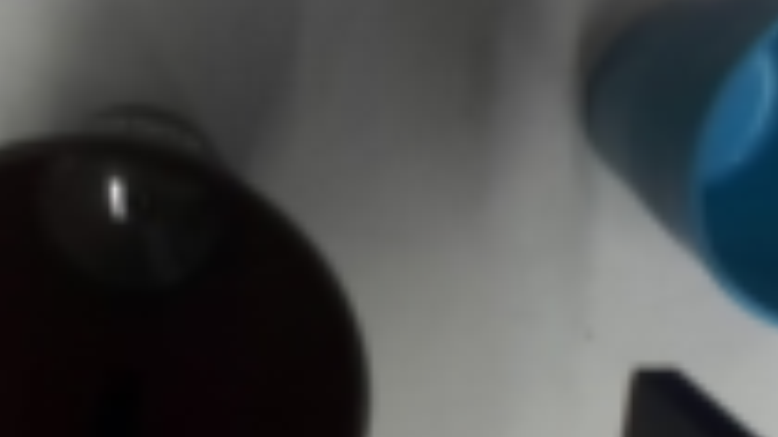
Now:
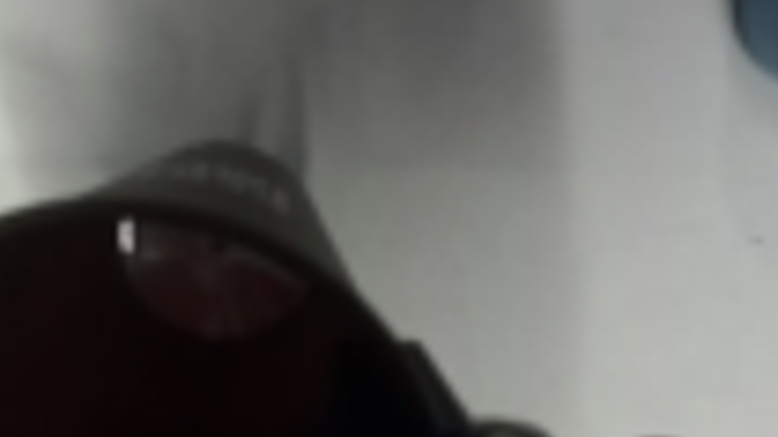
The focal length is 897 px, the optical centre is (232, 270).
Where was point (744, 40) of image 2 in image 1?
[591, 138]
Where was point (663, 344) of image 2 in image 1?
[489, 427]
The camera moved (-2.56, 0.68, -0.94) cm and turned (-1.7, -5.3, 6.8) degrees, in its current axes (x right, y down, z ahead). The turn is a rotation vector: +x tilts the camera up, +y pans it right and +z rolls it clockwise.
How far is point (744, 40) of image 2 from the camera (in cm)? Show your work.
Match in image 1: (591, 138)
Lens distortion: small
Without the rotation = (591, 138) rotated by (1.7, 5.3, -6.8) degrees = (672, 56)
Disparity in x = 672 - 744 = -72 px
Pixels from centre = 672 - 232 = 440 px
Depth = (focal length * move right - pixels from centre * move ahead) / disparity = (897 * (-2.56) - 440 * (-0.94)) / (-72) = (-2296.32 - (-413.6)) / (-72) = -1882.72 / (-72) = 26.1 cm
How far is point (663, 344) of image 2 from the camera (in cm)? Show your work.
Match in image 1: (489, 427)
Lens distortion: small
Without the rotation = (489, 427) rotated by (1.7, 5.3, -6.8) degrees = (596, 367)
Disparity in x = 596 - 663 = -67 px
Pixels from centre = 596 - 232 = 364 px
Depth = (focal length * move right - pixels from centre * move ahead) / disparity = (897 * (-2.56) - 364 * (-0.94)) / (-67) = (-2296.32 - (-342.16)) / (-67) = -1954.16 / (-67) = 29.2 cm
